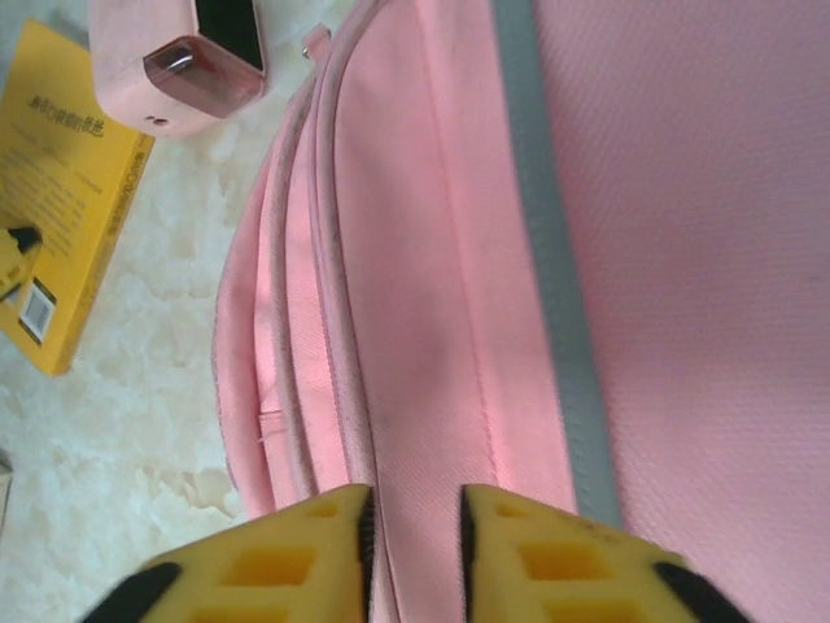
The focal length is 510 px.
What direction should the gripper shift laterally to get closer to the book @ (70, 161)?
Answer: Left.
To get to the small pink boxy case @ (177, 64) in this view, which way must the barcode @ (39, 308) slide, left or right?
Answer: Right.
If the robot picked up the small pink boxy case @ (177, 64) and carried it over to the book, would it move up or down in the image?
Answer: Down.
